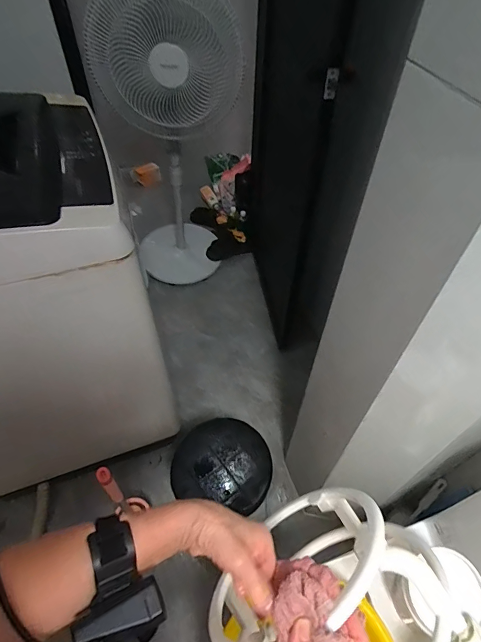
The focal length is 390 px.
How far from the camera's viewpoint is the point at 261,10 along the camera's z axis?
1.228 m

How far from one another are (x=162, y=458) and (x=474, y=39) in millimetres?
1257

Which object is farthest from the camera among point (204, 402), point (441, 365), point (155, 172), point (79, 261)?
point (155, 172)

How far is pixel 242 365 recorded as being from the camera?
60.19 inches

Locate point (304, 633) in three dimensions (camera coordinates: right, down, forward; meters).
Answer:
(0.055, 0.265, 0.327)

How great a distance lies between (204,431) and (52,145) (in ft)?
2.484

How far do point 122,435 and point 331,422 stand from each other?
0.641 meters

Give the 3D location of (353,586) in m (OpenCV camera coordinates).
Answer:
(0.106, 0.248, 0.357)

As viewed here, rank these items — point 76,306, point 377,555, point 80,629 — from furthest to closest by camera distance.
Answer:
point 76,306, point 377,555, point 80,629

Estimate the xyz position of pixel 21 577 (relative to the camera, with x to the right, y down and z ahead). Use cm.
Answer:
(-17.6, 20.7, 32.5)

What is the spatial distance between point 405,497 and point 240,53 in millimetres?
1360

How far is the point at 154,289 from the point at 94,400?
0.812 metres

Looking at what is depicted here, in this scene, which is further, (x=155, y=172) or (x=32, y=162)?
(x=155, y=172)

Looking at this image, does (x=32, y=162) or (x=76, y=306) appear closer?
(x=76, y=306)

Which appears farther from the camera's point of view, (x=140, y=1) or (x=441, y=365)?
(x=140, y=1)

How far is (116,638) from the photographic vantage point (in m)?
0.321

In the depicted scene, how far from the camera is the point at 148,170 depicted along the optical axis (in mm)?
2475

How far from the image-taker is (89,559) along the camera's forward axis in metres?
0.344

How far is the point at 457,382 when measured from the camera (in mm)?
837

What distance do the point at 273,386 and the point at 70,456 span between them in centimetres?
70.7

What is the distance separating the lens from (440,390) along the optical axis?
0.857 metres

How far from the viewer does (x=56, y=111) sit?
2.767ft

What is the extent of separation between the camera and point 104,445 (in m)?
1.162
